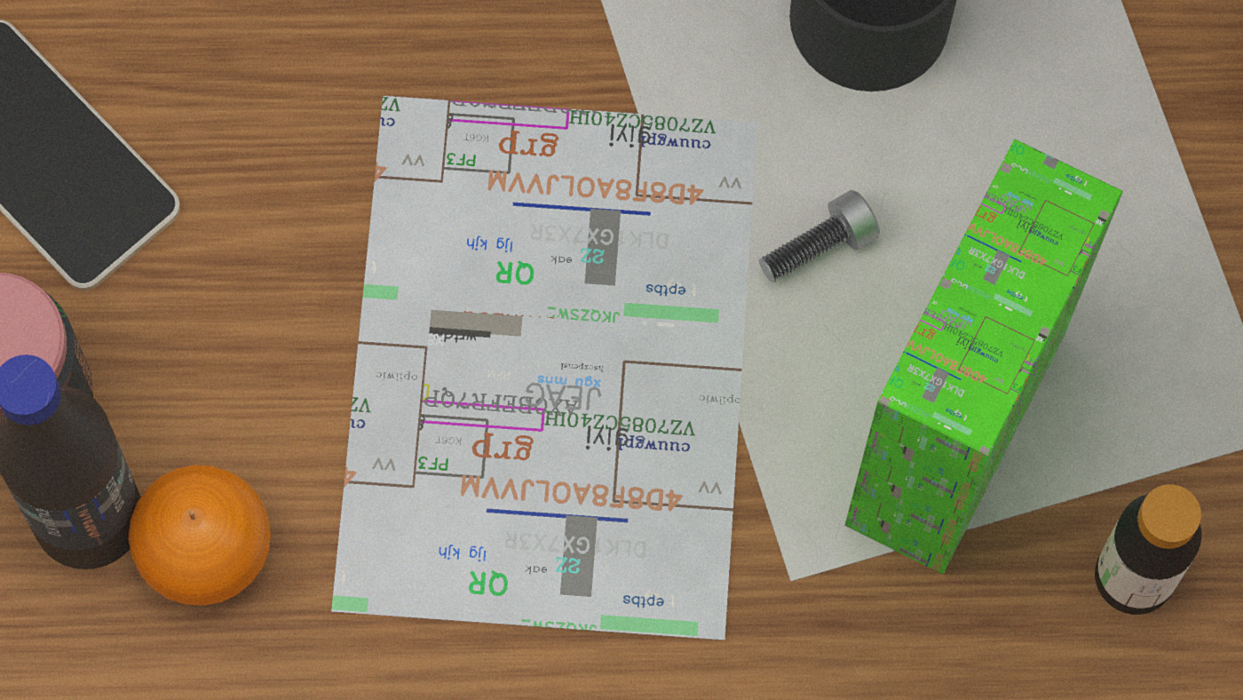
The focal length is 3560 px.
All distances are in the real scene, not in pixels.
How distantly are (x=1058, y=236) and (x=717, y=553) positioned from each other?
0.292 m

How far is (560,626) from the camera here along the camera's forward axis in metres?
1.898

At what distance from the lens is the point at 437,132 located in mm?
1986

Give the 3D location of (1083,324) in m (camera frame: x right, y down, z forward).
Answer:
(0.254, -0.014, 1.955)

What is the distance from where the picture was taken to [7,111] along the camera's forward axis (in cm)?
198.0

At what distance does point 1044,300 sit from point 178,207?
513mm

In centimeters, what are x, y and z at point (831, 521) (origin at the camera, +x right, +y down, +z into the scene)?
(11.3, 9.2, 191.8)

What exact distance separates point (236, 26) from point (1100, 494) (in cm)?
54.8

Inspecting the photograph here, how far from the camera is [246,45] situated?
2.003m

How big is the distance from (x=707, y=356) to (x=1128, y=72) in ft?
0.957

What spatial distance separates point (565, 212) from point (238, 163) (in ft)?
0.604

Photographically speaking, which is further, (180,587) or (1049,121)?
(1049,121)

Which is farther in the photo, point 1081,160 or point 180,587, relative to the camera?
point 1081,160

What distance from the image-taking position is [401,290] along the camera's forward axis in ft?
6.418

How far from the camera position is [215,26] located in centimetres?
200.6

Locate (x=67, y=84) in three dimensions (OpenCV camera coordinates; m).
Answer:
(-0.309, -0.148, 1.985)

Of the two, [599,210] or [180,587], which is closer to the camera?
[180,587]

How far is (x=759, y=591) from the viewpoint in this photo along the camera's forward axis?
75.08 inches

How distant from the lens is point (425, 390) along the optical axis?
6.359 feet

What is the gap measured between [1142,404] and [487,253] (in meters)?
0.367

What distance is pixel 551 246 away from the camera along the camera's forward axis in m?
1.965
